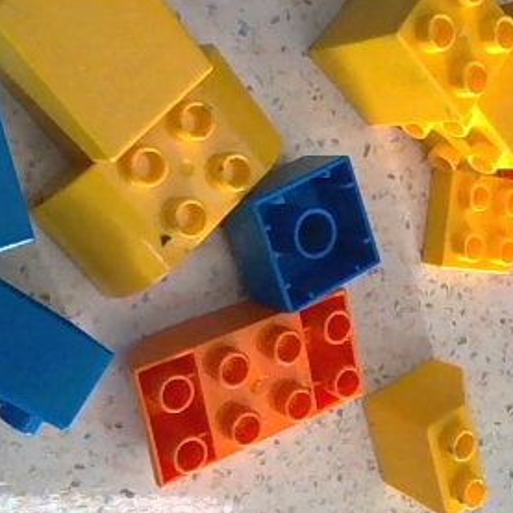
### Sweeping your gaze down the frame from its upper edge, which would you notice first, the yellow lego near 417,417 or the blue brick near 299,232?
(1) the yellow lego
(2) the blue brick
2

### With columns numbered from the right edge, is the column shift that would bring the yellow lego near 417,417 to the centre positive or negative?
(1) negative
(2) positive
2

### In top-left-origin pixel coordinates, would checking whether the y of the yellow lego near 417,417 exceeds the y of the blue brick near 299,232 return true?
(1) yes
(2) no
1

